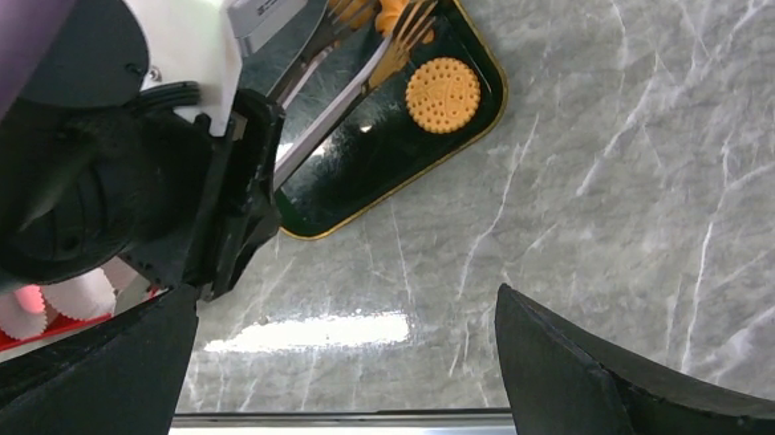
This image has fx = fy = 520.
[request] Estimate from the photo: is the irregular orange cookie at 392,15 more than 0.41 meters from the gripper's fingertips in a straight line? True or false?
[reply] False.
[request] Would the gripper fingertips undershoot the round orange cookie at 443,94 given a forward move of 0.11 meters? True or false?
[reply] True.
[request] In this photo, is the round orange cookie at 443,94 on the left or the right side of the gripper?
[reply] Right.
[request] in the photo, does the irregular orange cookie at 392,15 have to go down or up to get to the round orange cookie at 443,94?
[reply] Down.
